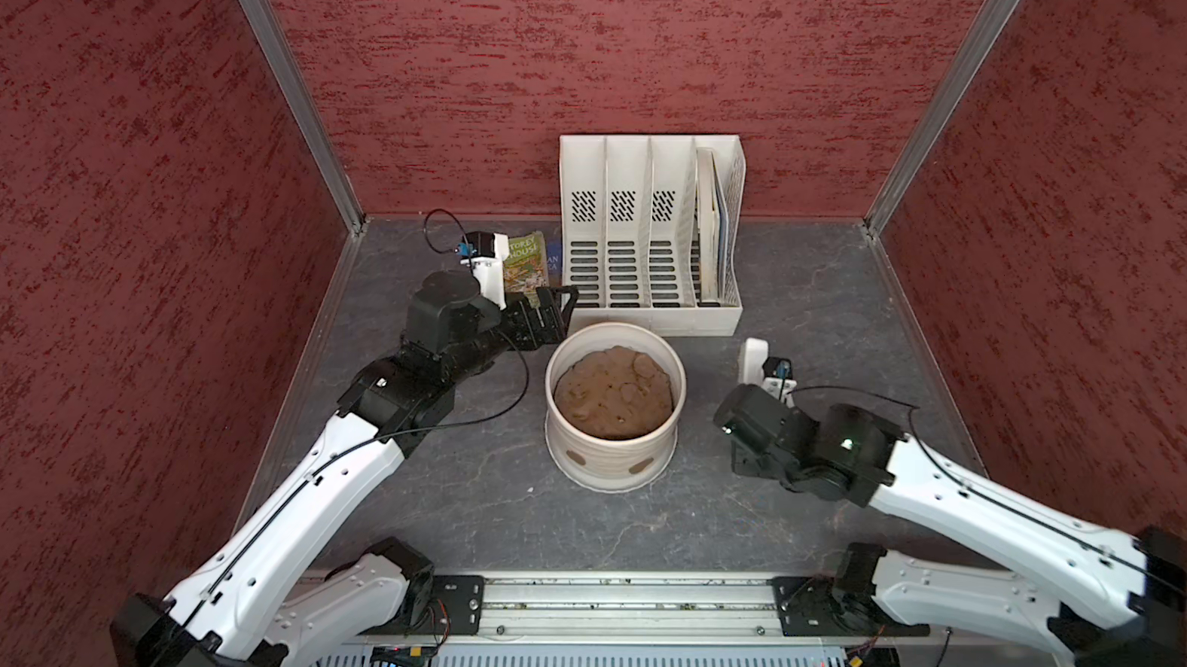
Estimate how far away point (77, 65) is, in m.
0.595
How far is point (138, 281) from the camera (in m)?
0.675
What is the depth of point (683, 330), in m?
1.038
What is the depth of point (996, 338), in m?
0.910
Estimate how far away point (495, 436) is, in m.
0.917
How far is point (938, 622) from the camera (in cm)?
58.8
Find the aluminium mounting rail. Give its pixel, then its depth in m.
(534, 612), 0.762 m
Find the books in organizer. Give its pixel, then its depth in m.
(712, 218), 0.918 m
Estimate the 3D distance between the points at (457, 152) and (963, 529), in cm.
100.7
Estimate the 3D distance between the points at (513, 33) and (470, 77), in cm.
11.9
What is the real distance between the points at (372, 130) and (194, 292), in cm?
46.6
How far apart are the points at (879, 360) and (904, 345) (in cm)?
6.8
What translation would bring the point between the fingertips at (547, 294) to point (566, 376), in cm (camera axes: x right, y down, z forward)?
1.8, 13.8, 15.6
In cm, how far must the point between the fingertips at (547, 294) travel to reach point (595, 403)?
21.1
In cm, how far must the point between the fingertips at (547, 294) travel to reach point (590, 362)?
21.4
